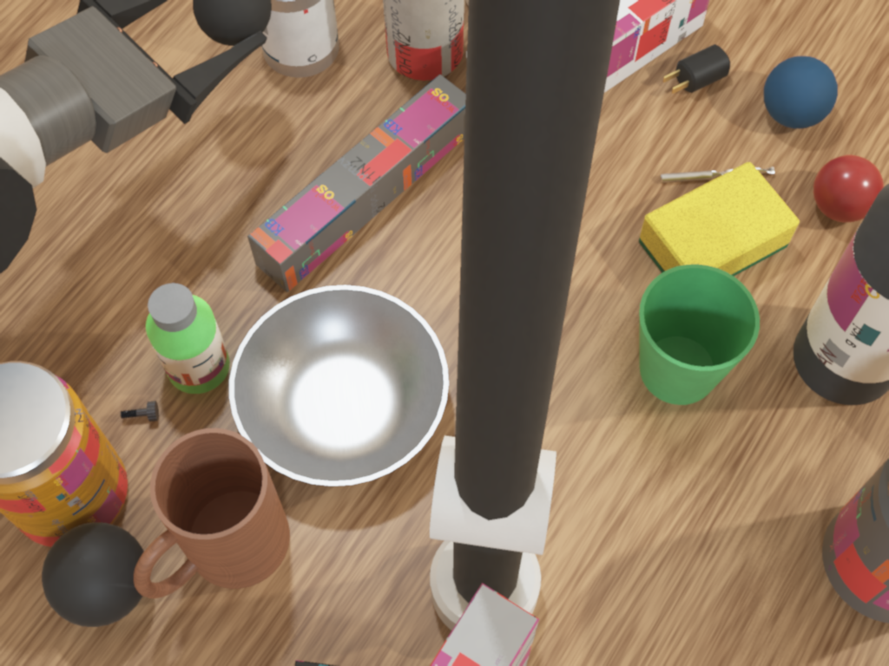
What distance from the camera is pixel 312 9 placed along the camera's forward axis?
37.23 inches

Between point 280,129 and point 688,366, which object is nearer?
point 688,366

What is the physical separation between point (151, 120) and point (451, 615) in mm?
383

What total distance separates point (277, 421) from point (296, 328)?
69 mm

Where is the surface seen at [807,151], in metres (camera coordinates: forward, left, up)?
(0.976, -0.290, 0.145)

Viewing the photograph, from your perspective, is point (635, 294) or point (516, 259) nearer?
point (516, 259)

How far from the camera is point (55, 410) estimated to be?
729 millimetres

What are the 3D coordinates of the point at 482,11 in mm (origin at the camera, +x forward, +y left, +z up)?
(329, -10, 86)

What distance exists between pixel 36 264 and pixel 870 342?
60.7cm

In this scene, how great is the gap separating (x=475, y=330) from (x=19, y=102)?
1.334ft

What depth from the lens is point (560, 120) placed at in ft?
1.16

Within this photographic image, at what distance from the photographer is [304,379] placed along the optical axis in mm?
885

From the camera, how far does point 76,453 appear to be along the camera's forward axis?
0.74 metres

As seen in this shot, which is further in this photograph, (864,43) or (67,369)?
(864,43)

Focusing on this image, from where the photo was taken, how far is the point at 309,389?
2.893 feet

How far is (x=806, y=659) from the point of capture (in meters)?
0.80

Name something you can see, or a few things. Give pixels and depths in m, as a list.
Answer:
- charger (701, 69): 0.981 m
- mug (210, 502): 0.845 m

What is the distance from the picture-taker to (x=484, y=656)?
62.7cm
